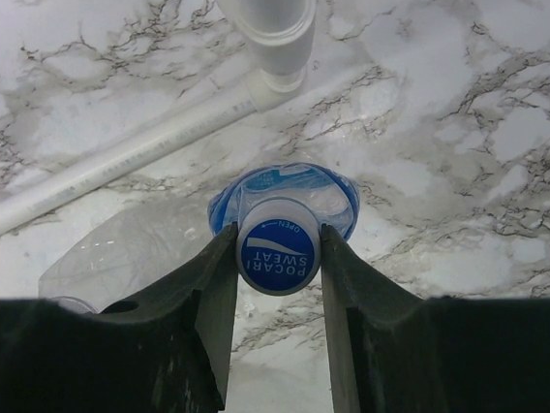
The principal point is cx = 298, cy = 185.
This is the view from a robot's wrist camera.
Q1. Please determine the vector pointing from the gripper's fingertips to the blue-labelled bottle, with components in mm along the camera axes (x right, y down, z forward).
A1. [-1, -12, -8]

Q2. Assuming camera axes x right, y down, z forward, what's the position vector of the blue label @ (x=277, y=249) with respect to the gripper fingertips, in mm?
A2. [-1, 3, -19]

